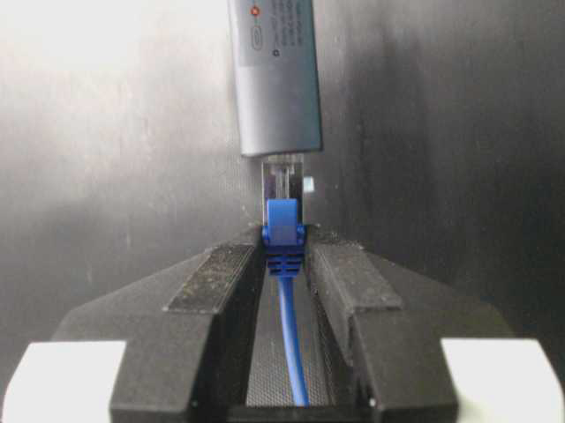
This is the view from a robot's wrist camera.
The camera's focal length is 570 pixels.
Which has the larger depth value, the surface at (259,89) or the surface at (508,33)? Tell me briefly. The surface at (508,33).
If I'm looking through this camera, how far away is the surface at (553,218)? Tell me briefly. Its depth is about 8 inches.
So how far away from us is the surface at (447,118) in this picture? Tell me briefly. Roughly 8 inches.
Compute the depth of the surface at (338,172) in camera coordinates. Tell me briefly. Around 8 inches.
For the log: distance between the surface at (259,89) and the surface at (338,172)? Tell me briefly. 3 inches
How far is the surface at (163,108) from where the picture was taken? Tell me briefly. Around 9 inches.
